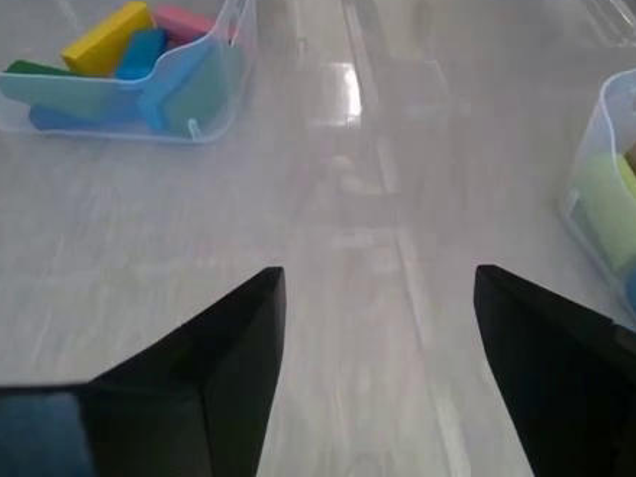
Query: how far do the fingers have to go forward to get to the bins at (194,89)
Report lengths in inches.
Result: Roughly 8.0 inches.
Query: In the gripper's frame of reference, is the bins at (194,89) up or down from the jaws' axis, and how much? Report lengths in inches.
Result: Up: 1.1 inches.
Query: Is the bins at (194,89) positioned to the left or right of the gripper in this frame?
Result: Left.
